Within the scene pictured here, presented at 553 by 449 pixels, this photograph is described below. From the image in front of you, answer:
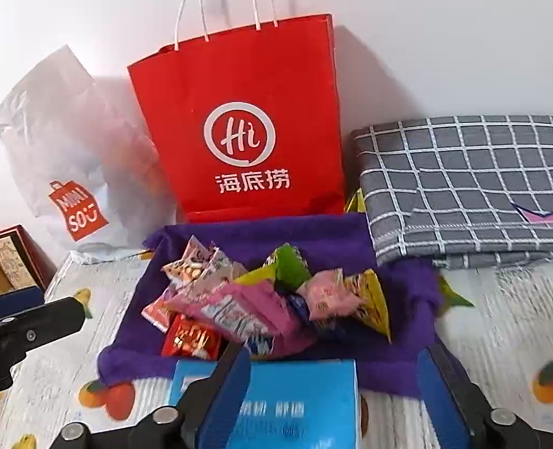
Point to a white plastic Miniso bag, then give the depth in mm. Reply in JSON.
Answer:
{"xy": [72, 155], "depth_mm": 369}

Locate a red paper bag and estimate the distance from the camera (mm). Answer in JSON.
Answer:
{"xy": [246, 123], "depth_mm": 365}

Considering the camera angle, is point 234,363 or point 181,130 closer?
point 234,363

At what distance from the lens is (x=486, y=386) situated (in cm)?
23.6

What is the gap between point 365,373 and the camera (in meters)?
0.255

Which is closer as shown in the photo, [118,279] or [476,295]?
[476,295]

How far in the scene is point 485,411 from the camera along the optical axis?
61mm

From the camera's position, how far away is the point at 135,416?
290 millimetres

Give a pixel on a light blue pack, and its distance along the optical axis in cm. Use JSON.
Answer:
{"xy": [294, 428], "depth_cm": 20.3}

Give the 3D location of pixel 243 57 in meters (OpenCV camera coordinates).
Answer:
(-0.040, -0.173, 0.317)

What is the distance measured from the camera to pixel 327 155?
1.257 feet

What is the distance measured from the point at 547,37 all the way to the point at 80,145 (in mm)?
659

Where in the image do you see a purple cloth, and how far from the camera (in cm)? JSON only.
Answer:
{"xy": [403, 357], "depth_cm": 26.5}

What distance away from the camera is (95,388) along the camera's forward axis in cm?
32.2

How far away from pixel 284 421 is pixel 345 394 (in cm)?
4.9

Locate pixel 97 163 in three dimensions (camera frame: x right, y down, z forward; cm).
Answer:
(-23.5, -8.3, 38.7)

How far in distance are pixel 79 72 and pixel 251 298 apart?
0.374 meters

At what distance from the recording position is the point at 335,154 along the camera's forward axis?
0.382 metres

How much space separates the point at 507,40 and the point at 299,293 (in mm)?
452

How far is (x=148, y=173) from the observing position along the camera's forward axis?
454 millimetres

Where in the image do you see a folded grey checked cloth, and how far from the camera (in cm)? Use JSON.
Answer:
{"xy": [474, 182], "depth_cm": 38.3}
